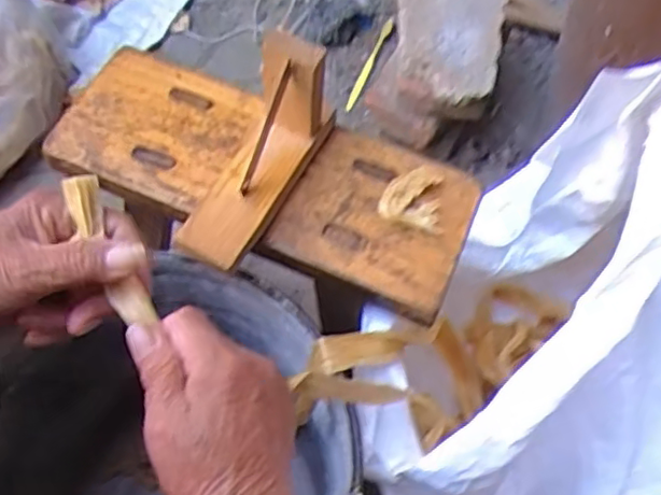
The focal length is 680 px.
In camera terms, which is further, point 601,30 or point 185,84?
point 601,30

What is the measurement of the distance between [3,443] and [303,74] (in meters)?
0.384

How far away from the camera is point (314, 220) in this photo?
489 mm

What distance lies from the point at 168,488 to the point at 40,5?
96.4 centimetres

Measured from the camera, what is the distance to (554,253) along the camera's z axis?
2.035 ft

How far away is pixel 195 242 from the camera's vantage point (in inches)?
17.88

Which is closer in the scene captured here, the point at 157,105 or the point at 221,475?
the point at 221,475

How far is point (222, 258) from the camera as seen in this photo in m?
0.453

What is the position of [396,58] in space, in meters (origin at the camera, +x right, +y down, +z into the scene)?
(0.087, -0.247, 0.884)

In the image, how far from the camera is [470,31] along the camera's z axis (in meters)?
0.850

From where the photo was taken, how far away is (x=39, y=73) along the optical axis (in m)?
0.964

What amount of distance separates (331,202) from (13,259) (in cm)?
22.9

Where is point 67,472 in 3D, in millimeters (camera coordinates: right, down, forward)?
(-273, 234, 702)

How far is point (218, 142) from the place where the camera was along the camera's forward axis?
1.703 ft

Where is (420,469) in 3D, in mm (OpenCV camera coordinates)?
(49, 120, 366)

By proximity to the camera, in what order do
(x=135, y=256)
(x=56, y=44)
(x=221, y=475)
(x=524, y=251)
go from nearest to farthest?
(x=221, y=475) < (x=135, y=256) < (x=524, y=251) < (x=56, y=44)

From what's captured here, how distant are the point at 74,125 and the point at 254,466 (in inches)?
13.40

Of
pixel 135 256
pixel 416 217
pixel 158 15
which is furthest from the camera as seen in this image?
pixel 158 15

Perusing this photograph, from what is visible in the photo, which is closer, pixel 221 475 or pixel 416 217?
pixel 221 475

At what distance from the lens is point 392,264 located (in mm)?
477

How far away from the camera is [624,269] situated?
29.6cm

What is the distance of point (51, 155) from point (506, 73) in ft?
2.439

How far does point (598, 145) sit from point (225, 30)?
668 millimetres
